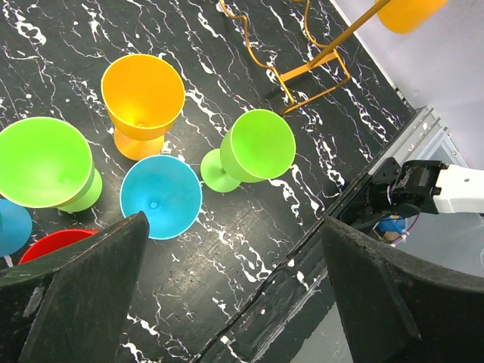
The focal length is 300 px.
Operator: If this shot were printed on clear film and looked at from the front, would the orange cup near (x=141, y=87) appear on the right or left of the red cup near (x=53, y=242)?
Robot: right
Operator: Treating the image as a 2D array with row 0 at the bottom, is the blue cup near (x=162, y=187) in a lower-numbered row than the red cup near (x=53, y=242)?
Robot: no
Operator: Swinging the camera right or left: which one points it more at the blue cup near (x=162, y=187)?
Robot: left
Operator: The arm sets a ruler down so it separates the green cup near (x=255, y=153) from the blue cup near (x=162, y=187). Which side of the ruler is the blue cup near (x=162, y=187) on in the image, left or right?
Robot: left
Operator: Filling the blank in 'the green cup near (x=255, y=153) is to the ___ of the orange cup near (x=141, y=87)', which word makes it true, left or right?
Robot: right
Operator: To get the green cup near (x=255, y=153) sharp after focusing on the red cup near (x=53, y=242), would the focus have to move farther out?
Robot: yes
